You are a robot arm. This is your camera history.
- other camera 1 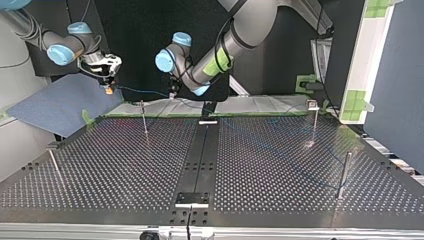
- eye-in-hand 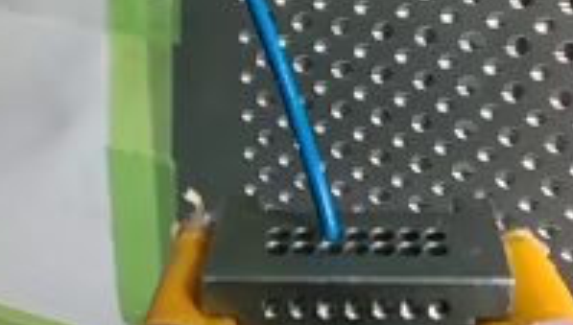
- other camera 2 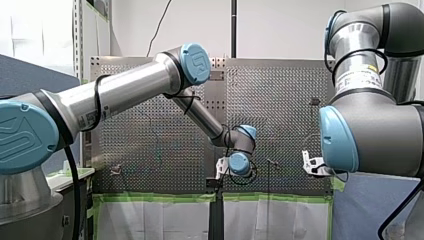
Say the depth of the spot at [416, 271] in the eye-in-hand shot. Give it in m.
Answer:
From the lens, the spot at [416, 271] in the eye-in-hand shot is about 0.111 m away.
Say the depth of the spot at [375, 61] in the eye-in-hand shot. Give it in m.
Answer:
Seen from the camera, the spot at [375, 61] in the eye-in-hand shot lies at a depth of 0.373 m.
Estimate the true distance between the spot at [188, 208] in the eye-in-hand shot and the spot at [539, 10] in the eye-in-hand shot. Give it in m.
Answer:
The distance separating the spot at [188, 208] in the eye-in-hand shot and the spot at [539, 10] in the eye-in-hand shot is roughly 0.210 m.
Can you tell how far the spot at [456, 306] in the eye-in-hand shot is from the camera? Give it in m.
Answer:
The depth of the spot at [456, 306] in the eye-in-hand shot is 0.110 m.
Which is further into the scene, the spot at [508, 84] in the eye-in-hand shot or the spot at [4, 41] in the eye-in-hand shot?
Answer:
Depth comparison of the spot at [508, 84] in the eye-in-hand shot and the spot at [4, 41] in the eye-in-hand shot: the farther is the spot at [4, 41] in the eye-in-hand shot.
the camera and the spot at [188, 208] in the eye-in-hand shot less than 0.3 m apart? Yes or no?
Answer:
No.
